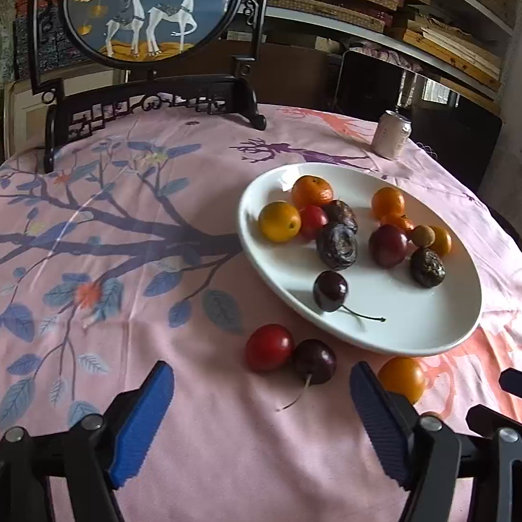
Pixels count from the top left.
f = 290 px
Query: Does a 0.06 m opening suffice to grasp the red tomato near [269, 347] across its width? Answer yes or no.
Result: Yes
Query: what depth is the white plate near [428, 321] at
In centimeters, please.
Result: 22.9 cm or so.
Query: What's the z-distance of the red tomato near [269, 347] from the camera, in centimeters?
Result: Roughly 17.8 cm from the viewpoint.
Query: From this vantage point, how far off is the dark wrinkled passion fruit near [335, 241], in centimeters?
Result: Close to 23.9 cm.
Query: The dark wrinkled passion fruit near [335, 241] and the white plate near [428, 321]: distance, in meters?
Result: The distance is about 0.110 m.
